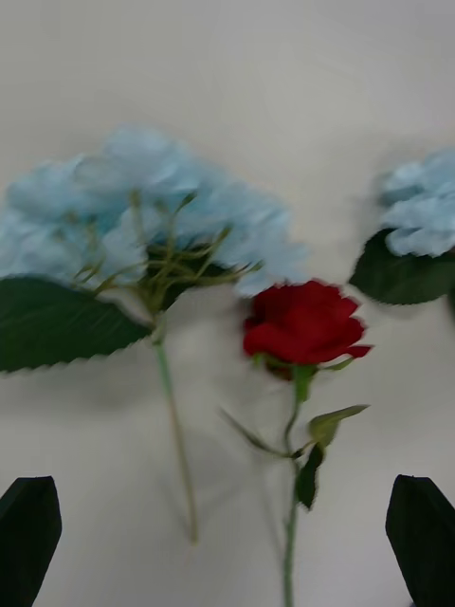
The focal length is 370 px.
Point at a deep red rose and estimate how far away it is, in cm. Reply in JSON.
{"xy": [313, 321], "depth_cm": 25.4}
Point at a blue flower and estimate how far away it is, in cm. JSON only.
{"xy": [421, 210], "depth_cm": 31.8}
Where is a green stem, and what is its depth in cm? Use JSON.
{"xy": [177, 429], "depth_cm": 27.9}
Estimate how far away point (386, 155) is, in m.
0.381
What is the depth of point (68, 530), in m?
0.246
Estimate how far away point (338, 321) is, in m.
0.265
